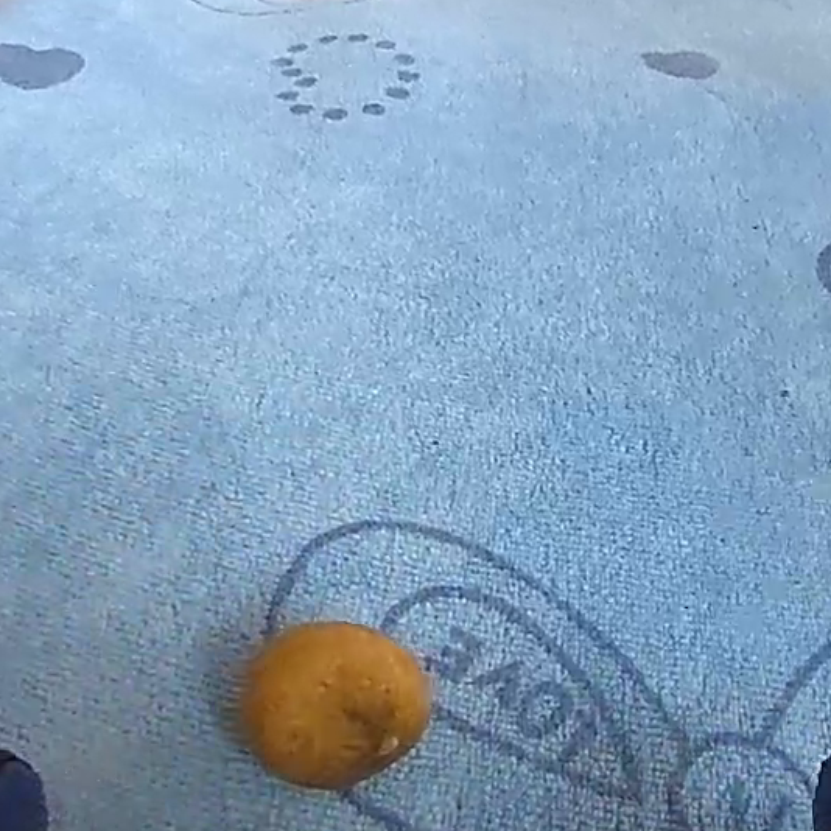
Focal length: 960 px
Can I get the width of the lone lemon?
approx. 2.8 cm
